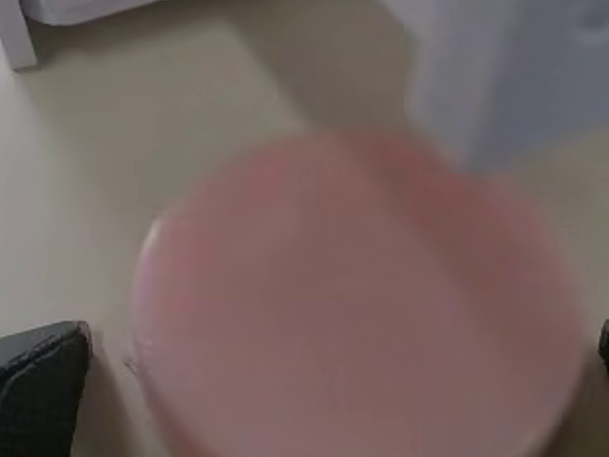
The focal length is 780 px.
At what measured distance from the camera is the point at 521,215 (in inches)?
3.79

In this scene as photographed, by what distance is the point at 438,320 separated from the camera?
0.087m

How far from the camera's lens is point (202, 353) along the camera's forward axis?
0.273ft

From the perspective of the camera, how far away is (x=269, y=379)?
0.082 m

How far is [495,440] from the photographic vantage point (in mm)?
84

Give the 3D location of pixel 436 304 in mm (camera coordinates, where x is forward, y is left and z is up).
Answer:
(88, -15, -9)

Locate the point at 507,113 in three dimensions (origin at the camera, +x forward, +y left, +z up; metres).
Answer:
(0.055, -0.014, 0.008)

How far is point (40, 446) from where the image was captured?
3.16 inches

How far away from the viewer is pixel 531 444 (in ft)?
0.279

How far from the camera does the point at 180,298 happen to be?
0.286 ft

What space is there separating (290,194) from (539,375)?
0.119 ft

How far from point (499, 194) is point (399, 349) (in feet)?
0.085

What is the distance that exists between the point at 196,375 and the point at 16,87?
0.268 feet

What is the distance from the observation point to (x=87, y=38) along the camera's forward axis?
0.480 ft

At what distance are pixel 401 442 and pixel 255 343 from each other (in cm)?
1.9

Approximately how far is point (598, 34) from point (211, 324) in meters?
0.050

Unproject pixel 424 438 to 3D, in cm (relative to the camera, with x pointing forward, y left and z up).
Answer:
(8.3, -1.3, -2.3)
